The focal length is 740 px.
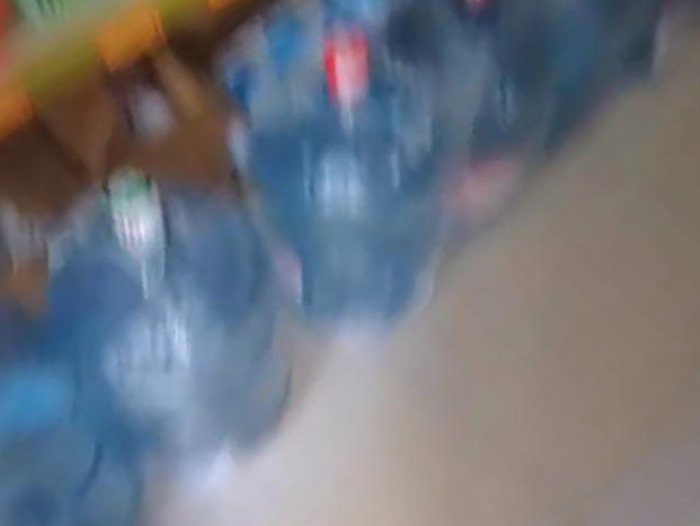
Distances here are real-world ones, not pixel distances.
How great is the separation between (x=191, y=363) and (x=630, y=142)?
1.633 meters

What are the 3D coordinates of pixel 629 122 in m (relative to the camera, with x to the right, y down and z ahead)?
(0.772, -0.388, 2.084)

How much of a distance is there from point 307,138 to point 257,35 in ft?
1.026

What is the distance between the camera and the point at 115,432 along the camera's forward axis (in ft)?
3.248

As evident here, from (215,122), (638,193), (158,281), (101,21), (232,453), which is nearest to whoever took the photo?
(158,281)

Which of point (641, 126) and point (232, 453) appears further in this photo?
point (641, 126)

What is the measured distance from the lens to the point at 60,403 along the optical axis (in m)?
0.832

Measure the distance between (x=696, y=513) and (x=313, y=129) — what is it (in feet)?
2.173

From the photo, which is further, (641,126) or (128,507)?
(641,126)

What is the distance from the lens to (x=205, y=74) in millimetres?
1207

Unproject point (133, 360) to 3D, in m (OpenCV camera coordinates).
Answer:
(-0.239, 0.107, 0.811)

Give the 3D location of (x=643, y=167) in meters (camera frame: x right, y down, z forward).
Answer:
(0.806, -0.262, 2.076)

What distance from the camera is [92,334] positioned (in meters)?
0.858

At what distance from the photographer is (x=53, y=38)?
0.902m

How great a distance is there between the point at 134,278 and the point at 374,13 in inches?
24.51

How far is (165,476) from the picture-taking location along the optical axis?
1.022m

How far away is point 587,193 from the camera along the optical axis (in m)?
1.950

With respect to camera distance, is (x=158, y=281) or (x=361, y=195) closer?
(x=158, y=281)

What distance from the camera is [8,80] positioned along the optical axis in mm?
851

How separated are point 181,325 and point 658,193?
1.589 meters

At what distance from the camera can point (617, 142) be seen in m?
2.088

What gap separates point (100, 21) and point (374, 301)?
1.818ft

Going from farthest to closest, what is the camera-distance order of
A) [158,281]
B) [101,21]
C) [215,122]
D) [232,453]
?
[215,122] → [232,453] → [101,21] → [158,281]
